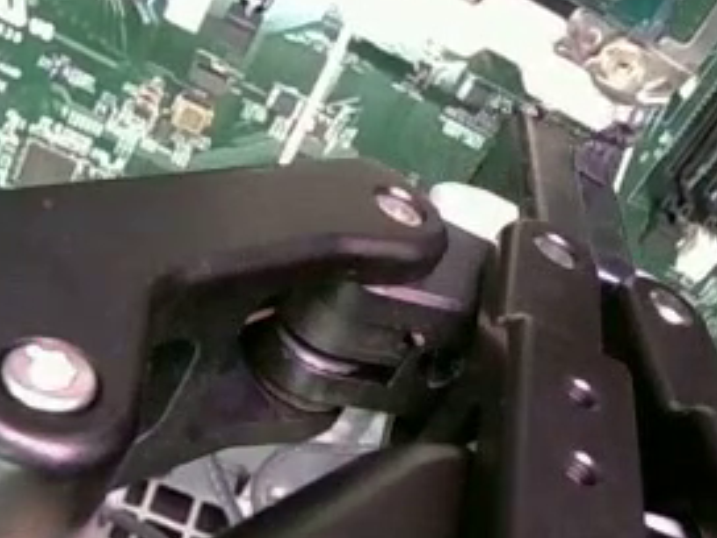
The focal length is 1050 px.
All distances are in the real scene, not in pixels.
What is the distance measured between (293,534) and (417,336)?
0.139ft

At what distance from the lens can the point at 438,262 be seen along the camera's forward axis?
115 millimetres

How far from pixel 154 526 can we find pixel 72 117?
0.111m

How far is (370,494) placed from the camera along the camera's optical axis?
8.0cm

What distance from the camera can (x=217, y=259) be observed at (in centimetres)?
9.2

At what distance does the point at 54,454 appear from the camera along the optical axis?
0.068 meters

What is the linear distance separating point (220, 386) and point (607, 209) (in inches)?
2.39

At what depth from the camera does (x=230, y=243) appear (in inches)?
3.73

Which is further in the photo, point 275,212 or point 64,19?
point 64,19

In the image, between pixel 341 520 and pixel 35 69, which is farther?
pixel 35 69

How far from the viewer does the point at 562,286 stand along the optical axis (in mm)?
112

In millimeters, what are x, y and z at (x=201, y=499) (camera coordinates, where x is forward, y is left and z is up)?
(295, 43, -64)

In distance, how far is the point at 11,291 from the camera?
7.8 cm

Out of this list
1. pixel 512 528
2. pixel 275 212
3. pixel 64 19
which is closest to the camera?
pixel 512 528

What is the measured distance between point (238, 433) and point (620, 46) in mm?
129

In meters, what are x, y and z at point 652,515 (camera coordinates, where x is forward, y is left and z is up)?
(0.101, -0.029, -0.024)

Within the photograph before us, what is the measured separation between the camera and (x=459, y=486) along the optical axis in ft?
0.276

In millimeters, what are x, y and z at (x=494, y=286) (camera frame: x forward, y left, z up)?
(112, -15, -2)

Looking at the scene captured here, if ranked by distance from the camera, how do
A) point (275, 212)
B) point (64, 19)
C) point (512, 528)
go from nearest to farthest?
point (512, 528) < point (275, 212) < point (64, 19)

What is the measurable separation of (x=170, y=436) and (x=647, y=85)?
14.3cm

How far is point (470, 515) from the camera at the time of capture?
7.9 centimetres

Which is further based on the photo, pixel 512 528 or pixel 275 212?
pixel 275 212

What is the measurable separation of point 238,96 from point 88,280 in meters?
0.147
